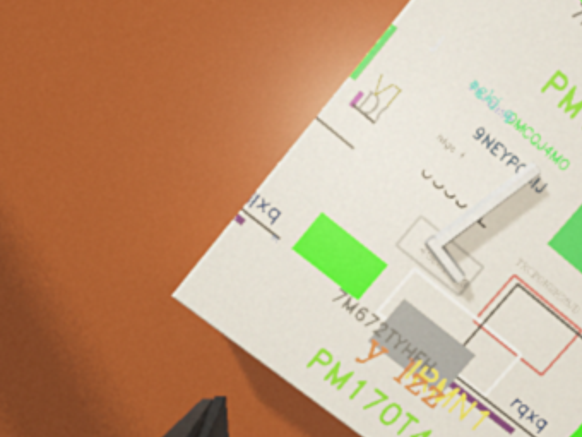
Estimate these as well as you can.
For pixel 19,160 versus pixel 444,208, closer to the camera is pixel 444,208.
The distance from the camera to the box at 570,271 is 0.231 m.
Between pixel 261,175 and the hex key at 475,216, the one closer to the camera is the hex key at 475,216.
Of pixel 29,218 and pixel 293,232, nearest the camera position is pixel 293,232.
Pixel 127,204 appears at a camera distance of 0.268 m.
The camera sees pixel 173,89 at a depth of 0.258 m.
